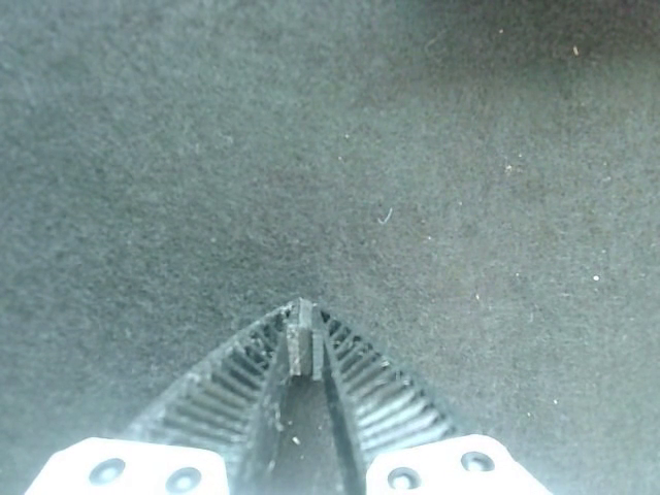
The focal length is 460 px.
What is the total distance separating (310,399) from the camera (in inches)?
5.42

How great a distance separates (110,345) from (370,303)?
0.07 meters

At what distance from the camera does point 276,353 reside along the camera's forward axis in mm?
112

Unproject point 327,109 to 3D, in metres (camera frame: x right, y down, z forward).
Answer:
(-0.003, -0.041, 0.138)

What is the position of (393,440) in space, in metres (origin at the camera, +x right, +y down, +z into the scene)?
(0.010, 0.036, 0.087)

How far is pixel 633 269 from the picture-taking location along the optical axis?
0.15 m

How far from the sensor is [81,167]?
0.13 meters

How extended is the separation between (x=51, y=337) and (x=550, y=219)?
152 millimetres

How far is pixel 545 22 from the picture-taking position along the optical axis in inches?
5.78

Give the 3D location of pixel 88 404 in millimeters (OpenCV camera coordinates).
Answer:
(-69, 43, 129)

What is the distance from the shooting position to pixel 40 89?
126mm

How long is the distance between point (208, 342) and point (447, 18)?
0.12 m

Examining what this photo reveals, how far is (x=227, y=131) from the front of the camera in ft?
0.44

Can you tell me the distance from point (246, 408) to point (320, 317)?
35mm

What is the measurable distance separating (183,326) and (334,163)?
2.54 inches

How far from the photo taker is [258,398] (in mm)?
97

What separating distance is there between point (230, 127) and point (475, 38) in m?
0.08

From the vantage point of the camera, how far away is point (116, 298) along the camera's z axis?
0.13 metres
